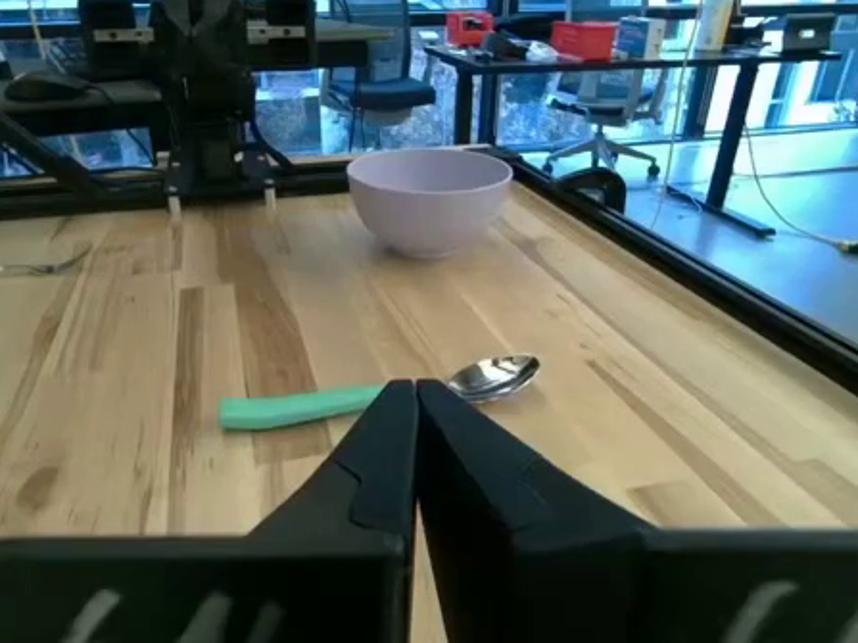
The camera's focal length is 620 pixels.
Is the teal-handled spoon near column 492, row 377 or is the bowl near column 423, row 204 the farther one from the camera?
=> The farther one is the bowl.
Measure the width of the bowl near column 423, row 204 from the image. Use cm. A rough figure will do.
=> Around 13 centimetres across.
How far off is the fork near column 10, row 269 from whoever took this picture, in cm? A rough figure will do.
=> 56 centimetres.
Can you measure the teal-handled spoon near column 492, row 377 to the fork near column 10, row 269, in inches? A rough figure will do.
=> Close to 17 inches.
